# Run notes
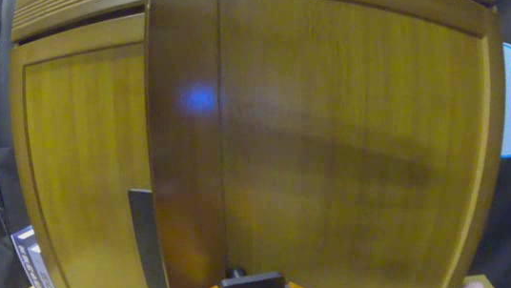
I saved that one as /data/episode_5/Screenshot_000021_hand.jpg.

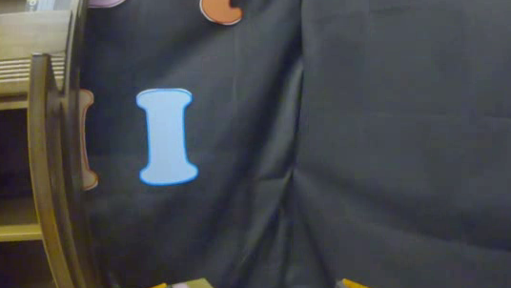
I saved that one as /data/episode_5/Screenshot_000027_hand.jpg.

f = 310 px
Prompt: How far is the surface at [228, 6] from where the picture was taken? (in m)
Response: Around 0.985 m.

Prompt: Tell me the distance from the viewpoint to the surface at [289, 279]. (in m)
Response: Around 1.138 m.

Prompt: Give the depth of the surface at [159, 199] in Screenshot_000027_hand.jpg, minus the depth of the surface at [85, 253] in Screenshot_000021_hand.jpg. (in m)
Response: 0.561 m.

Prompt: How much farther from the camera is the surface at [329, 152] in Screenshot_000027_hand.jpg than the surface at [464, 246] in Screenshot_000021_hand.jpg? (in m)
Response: 0.697 m.

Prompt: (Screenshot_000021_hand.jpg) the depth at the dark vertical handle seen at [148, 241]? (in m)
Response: Around 0.275 m.

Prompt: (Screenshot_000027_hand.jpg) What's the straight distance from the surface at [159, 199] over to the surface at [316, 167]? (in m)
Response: Around 0.516 m.

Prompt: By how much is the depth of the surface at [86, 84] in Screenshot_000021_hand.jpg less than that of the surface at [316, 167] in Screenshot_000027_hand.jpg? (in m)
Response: 0.709 m.

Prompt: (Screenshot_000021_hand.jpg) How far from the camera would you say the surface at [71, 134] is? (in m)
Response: Around 0.292 m.

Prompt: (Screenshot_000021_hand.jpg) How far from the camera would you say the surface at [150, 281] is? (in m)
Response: Around 0.286 m.

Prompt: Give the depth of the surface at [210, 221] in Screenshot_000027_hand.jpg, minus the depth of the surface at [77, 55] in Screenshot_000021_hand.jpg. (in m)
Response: 0.683 m.

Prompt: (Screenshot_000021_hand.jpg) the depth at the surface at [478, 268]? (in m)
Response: Around 0.647 m.

